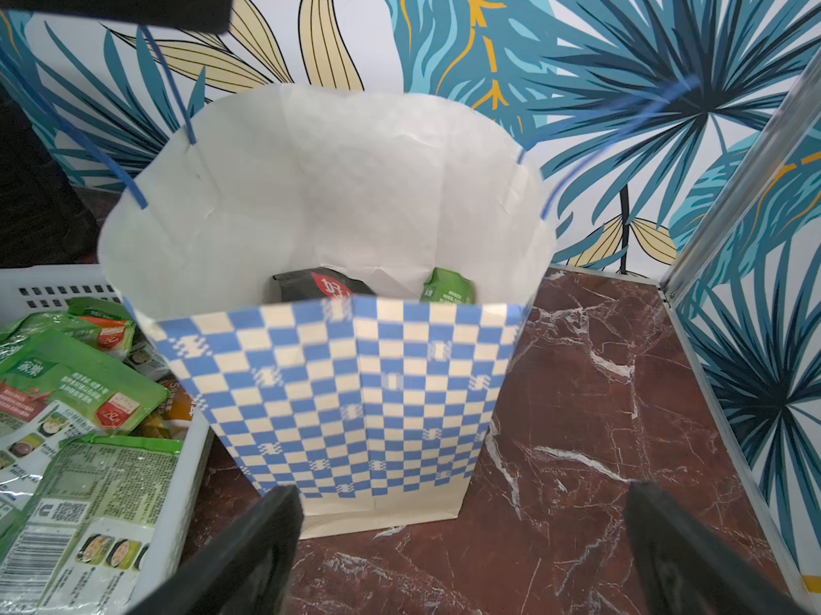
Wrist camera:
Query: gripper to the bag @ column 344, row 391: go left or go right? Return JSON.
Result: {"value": "left"}
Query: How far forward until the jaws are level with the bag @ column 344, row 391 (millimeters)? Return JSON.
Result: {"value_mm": 81}
